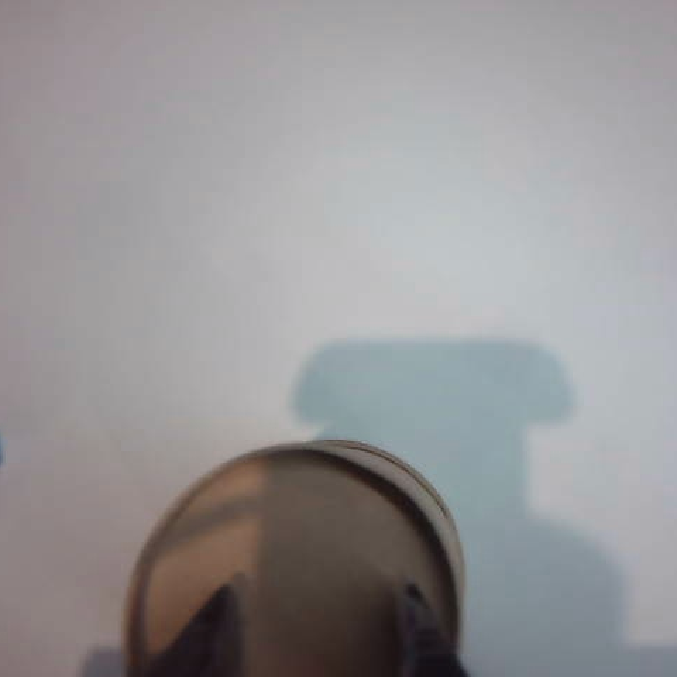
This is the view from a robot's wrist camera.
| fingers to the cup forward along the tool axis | 6 millimeters |
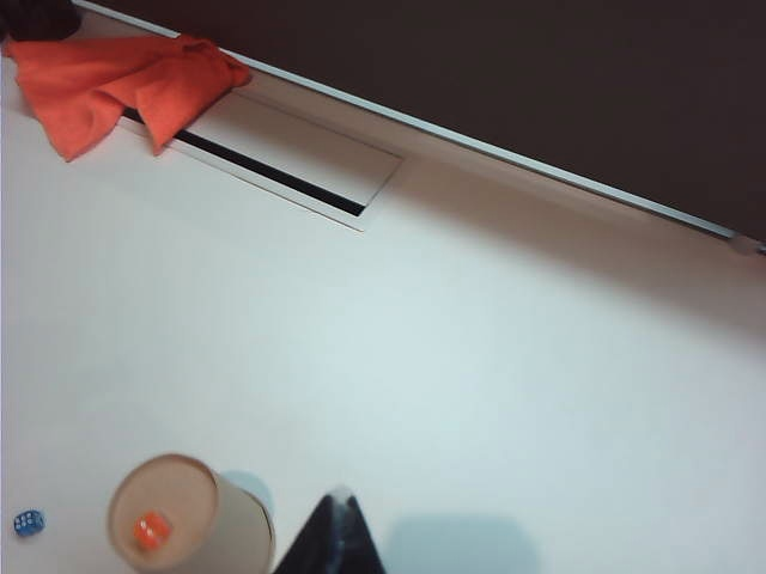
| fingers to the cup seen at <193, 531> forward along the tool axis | 95 millimeters |
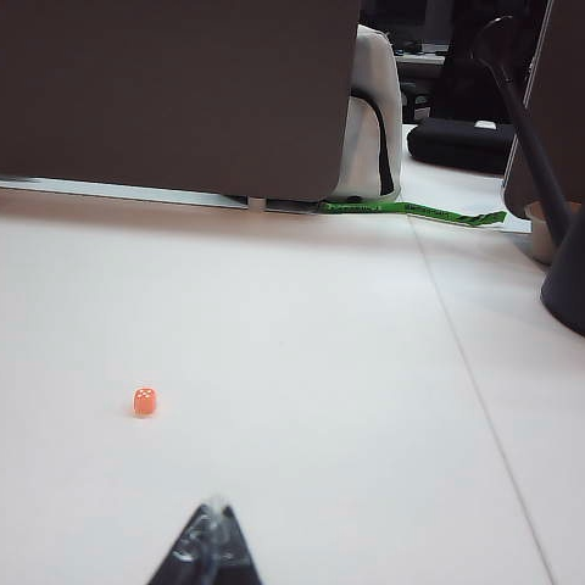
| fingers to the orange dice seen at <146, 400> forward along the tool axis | 199 millimeters |
